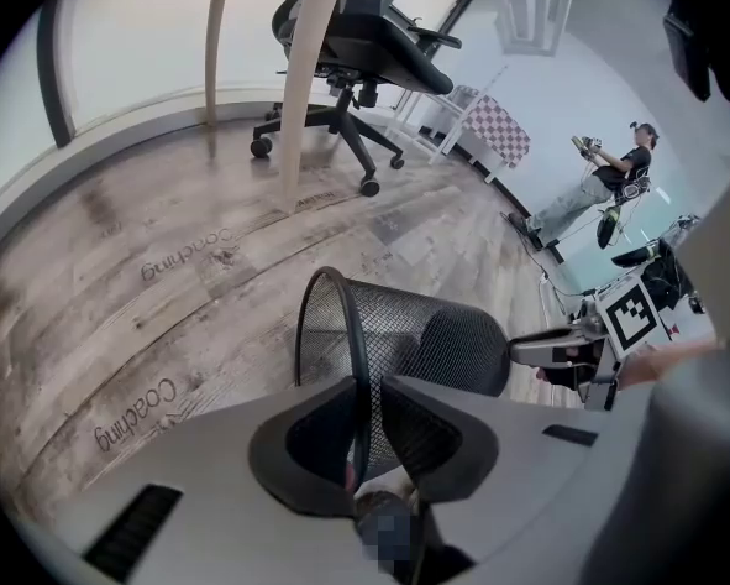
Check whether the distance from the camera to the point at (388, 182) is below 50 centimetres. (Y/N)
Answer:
N
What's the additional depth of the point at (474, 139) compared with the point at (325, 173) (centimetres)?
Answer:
Estimated 134.4 centimetres.
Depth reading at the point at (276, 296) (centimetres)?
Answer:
32.7 centimetres from the camera.
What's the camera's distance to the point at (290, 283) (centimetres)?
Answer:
Its depth is about 34.9 centimetres.
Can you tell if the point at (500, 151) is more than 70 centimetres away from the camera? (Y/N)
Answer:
Y
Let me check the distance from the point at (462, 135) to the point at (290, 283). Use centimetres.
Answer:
It comes to 312.6 centimetres.
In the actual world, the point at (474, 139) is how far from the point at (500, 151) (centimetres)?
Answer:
About 77.9 centimetres apart.
